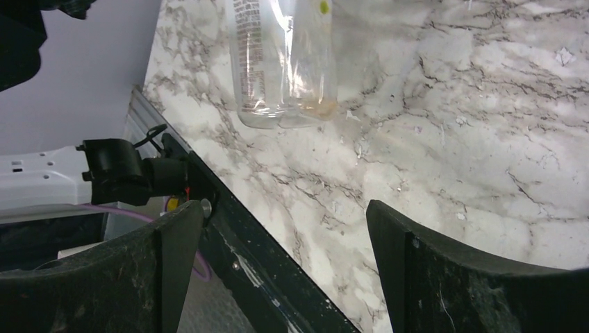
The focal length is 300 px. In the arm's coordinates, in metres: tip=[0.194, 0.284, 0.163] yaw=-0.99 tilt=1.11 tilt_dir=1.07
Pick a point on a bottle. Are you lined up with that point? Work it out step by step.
Bottle: pixel (278, 29)
Where the gripper would land if lowered vertically: (406, 193)
Offset right in the image ~ -0.007 m
Offset up in the image ~ 0.093 m
Image right, in the arm's axes = (cos(yaw), sin(yaw)) = (cos(-0.99), sin(-0.99)) = (0.549, -0.836)
Image up, in the arm's axes = (-sin(yaw), cos(yaw)) = (0.836, 0.549)
Move = offset right * image right + offset up * image up = -0.007 * (0.549, -0.836) + 0.093 * (0.836, 0.549) = (0.074, 0.057) m
Target = tip + move = (0.194, 0.284) + (0.074, 0.057) = (0.268, 0.341) m
Length of the move = sqrt(0.074**2 + 0.057**2) = 0.093 m
Lined up (within 0.02 m)? 0.093 >= 0.02, so no
